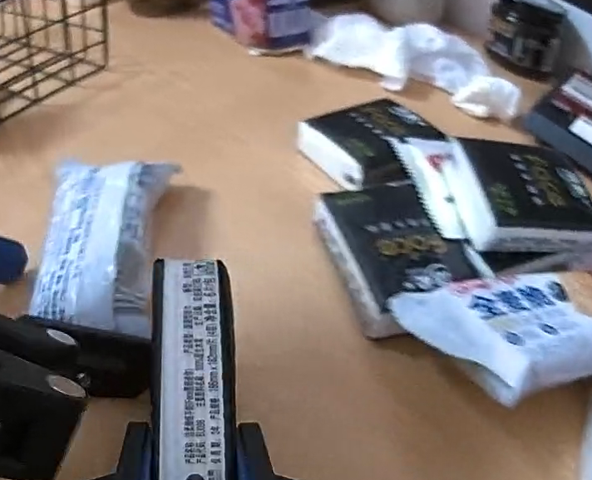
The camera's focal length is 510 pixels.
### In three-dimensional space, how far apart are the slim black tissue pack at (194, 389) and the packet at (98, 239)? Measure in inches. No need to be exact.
3 inches

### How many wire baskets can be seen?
One

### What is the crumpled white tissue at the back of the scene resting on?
The light brown tabletop

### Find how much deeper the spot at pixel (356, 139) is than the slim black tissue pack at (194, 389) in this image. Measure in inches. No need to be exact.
5 inches

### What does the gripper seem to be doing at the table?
Picking up or moving a small pack

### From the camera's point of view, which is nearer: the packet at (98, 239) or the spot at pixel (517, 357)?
the spot at pixel (517, 357)

